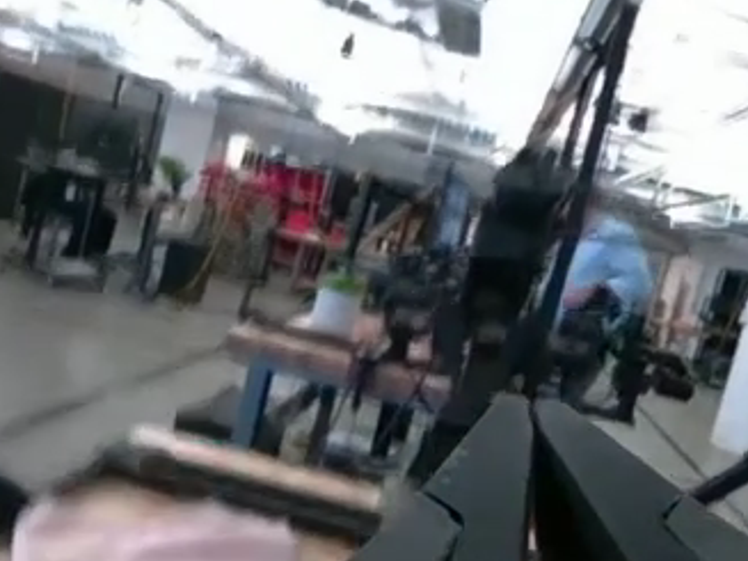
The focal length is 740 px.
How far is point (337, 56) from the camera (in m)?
5.186
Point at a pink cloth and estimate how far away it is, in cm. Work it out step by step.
Pixel: (191, 541)
Edges: (12, 543), (293, 541)
Size in pixels = √((293 − 12)² + (543 − 541)²) = 281 px
Real size ≈ 22.9 cm
Distance = focal length × real size ÷ size in pixels = 740 × 22.9 ÷ 281 = 60.3 cm
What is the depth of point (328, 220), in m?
5.353
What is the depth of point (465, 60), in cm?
514.7
